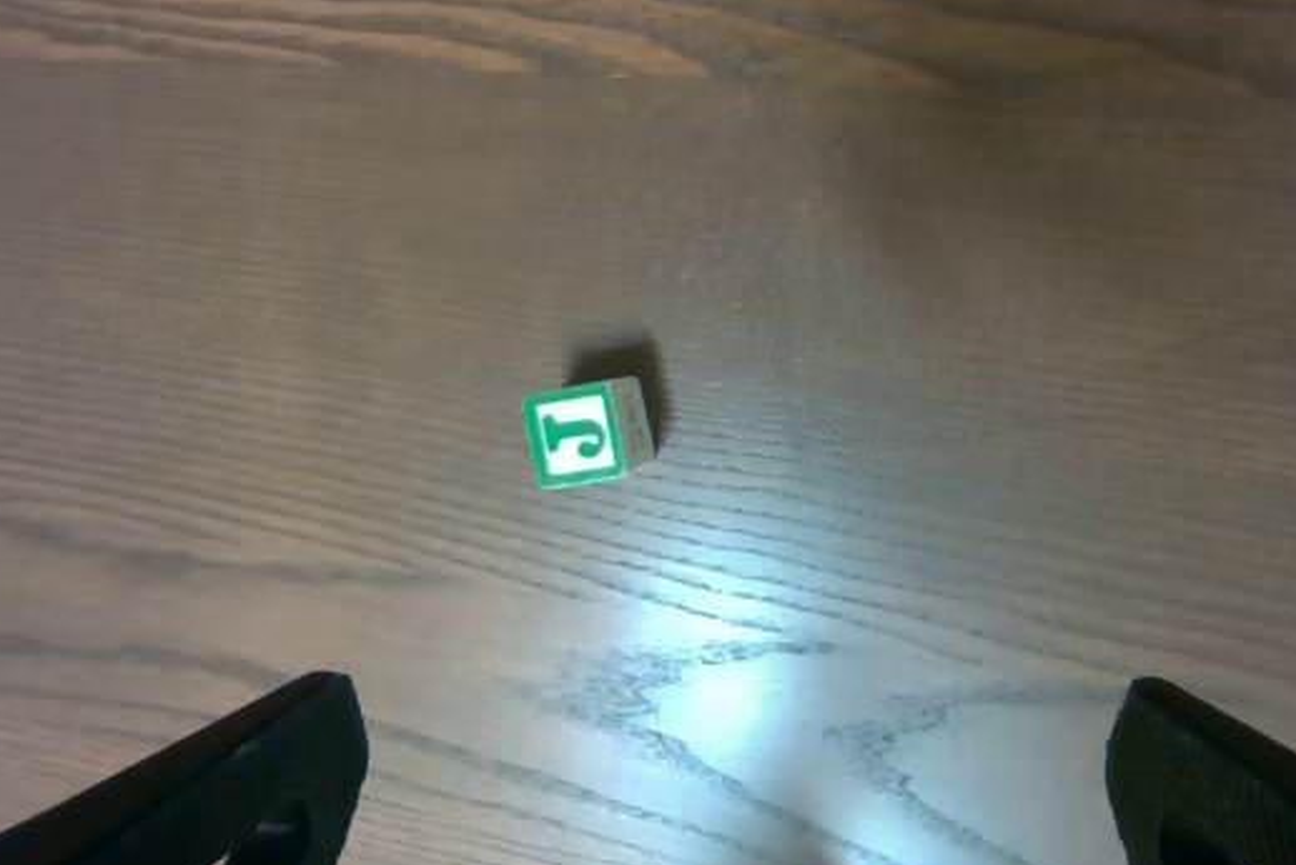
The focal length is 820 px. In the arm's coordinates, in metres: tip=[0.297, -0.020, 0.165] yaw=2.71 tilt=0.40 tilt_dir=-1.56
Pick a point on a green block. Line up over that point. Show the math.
Green block: at (590, 440)
Spot straight below the gripper: (821, 485)
Error right in the picture ≈ -0.067 m
Error up in the picture ≈ 0.016 m
Picture right, in the arm's axes = (cos(yaw), sin(yaw)) = (cos(2.71), sin(2.71)) = (-0.908, 0.418)
Picture up, in the arm's axes = (-sin(yaw), cos(yaw)) = (-0.418, -0.908)
Move = error right * picture right + error up * picture up = -0.067 * (-0.908, 0.418) + 0.016 * (-0.418, -0.908) = (0.054, -0.043) m
Target = tip + move = (0.297, -0.020) + (0.054, -0.043) = (0.351, -0.063) m
Distance to move = sqrt(0.054^2 + (-0.043)^2) = 0.069 m
Lined up already (within 0.02 m)? 0.069 >= 0.02, so no
